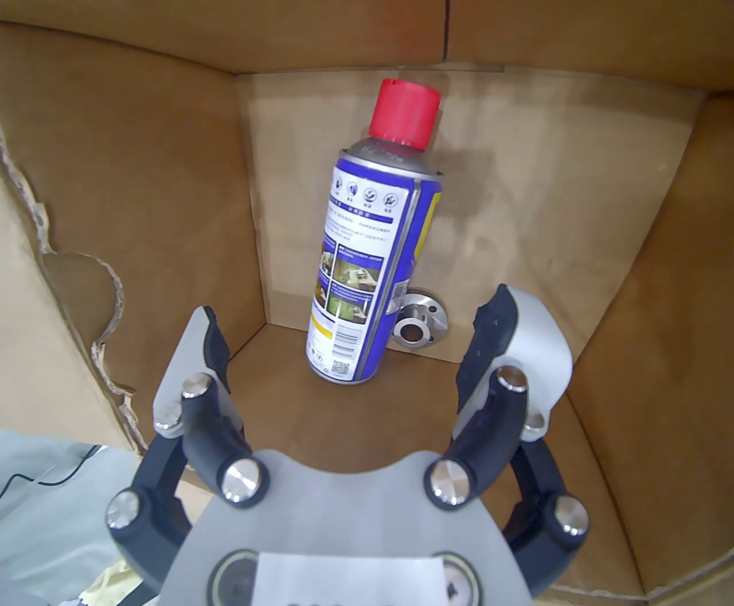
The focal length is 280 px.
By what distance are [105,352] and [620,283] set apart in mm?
323

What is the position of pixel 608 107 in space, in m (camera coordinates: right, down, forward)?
(0.144, -0.105, 0.137)

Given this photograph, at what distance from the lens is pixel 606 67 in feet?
0.399

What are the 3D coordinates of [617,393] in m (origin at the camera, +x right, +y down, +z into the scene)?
(0.173, 0.065, 0.165)

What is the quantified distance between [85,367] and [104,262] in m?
0.054

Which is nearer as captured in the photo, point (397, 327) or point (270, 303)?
point (397, 327)

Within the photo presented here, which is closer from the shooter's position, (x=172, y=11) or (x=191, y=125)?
(x=172, y=11)

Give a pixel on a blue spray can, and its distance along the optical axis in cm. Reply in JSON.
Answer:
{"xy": [367, 270], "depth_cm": 16.0}

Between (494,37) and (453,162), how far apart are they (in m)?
0.070

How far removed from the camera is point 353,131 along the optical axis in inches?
7.19

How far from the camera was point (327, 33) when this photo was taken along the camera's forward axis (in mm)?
118

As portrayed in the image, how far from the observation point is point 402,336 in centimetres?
22.9

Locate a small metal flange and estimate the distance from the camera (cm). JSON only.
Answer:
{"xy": [418, 328], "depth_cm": 22.4}

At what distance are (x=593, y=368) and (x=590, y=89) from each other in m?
0.186

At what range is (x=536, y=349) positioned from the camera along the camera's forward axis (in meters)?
0.074

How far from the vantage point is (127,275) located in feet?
0.469

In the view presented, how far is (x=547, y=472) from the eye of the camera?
7.2 centimetres

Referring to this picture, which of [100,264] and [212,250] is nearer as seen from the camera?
[100,264]

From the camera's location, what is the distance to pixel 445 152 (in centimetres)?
17.3
